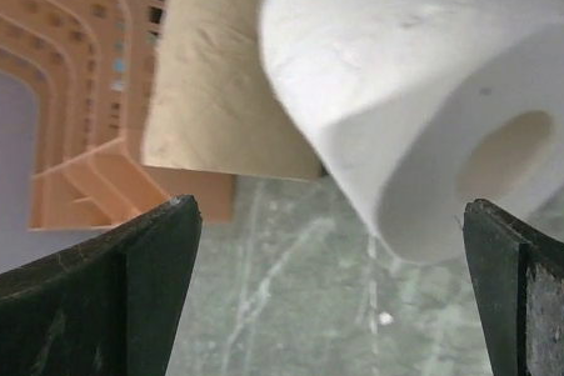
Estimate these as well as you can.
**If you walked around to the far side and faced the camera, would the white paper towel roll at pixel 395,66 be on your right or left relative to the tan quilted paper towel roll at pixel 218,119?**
left

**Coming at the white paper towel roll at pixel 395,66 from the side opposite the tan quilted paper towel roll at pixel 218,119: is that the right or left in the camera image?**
right

